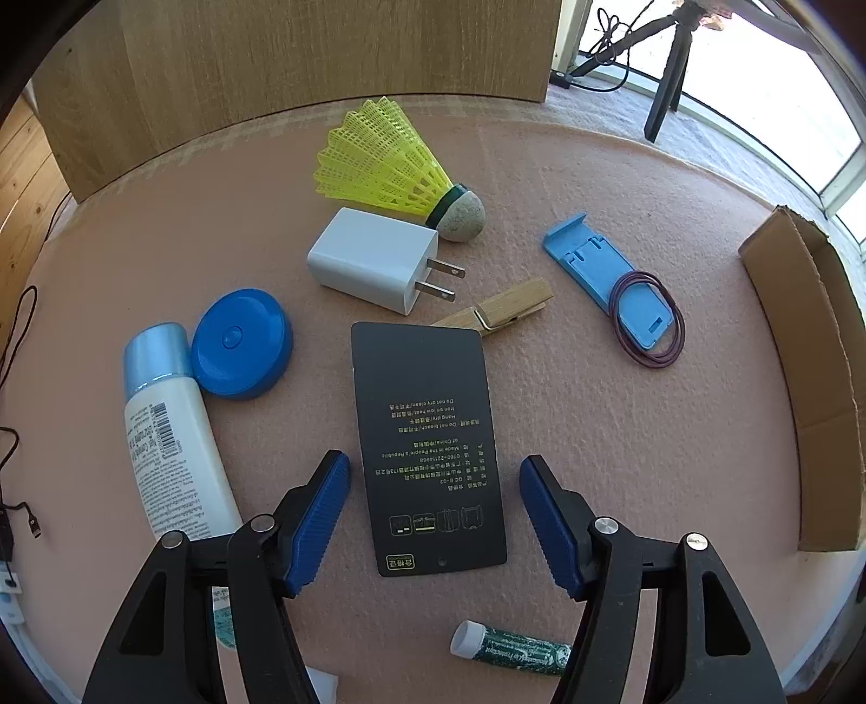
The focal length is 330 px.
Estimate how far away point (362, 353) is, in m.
0.12
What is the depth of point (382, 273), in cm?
12.2
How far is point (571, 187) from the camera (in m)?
0.17
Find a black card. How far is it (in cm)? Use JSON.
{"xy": [427, 449], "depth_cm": 11.7}
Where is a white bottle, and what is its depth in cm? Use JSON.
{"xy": [174, 433], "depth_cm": 9.5}
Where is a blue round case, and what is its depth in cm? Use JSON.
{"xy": [240, 344], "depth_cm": 12.1}
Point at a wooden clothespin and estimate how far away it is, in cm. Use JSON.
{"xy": [503, 311], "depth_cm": 13.0}
